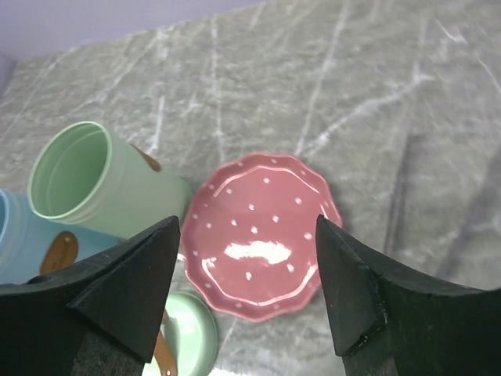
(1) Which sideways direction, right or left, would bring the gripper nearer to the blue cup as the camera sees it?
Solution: left
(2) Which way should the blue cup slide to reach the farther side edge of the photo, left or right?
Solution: right
